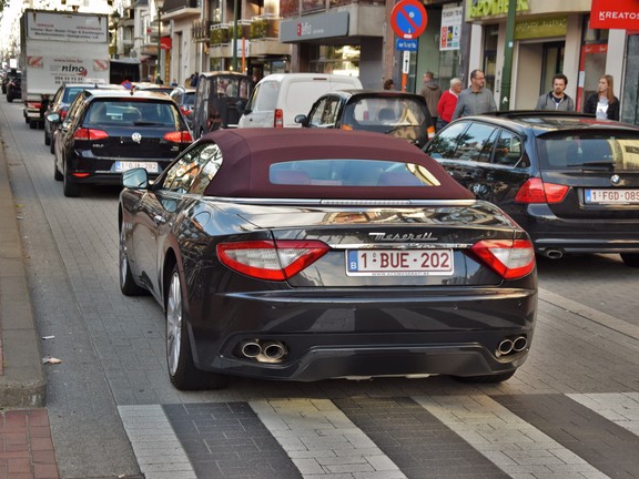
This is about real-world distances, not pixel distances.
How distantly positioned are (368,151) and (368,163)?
13 centimetres

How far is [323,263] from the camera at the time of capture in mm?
5258

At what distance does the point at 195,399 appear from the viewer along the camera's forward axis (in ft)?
19.3

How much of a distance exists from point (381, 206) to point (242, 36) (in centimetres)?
5133

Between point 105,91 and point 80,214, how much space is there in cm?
277

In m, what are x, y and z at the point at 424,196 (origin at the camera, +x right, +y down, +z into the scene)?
(0.57, -0.23, 6.06)

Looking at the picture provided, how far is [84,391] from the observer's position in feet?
19.6

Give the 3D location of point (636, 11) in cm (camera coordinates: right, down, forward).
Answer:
(554, -399, 1953)

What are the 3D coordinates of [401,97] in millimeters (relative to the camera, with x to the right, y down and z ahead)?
(1189, -2079, 16315)

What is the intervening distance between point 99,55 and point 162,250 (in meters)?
32.3

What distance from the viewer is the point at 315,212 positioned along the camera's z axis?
550cm

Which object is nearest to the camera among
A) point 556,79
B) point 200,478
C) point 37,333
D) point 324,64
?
point 200,478

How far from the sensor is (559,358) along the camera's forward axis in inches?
282

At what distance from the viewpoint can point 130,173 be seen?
7664 mm

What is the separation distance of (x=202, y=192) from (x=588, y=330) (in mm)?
3363

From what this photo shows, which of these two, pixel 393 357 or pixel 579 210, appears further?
pixel 579 210

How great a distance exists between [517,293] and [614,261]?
21.9 feet

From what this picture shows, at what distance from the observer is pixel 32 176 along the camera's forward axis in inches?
766

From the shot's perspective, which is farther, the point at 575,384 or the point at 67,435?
the point at 575,384

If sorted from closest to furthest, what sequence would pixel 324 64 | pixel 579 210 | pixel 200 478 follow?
pixel 200 478, pixel 579 210, pixel 324 64

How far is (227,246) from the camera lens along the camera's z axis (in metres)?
5.38

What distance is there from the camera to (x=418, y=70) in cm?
3412
